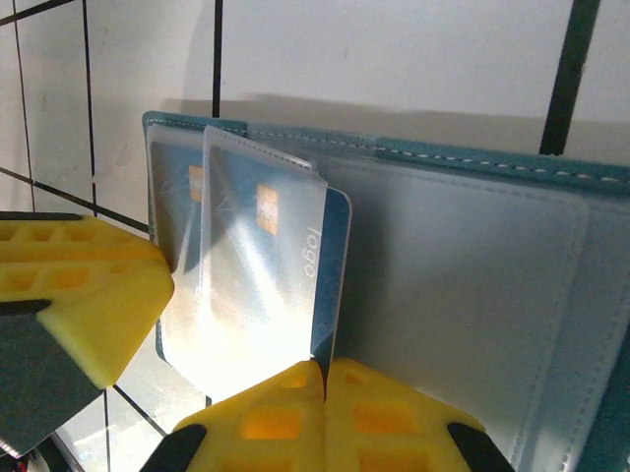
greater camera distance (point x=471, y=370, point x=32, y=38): point x=32, y=38
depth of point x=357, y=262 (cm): 9.6
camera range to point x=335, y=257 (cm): 8.3
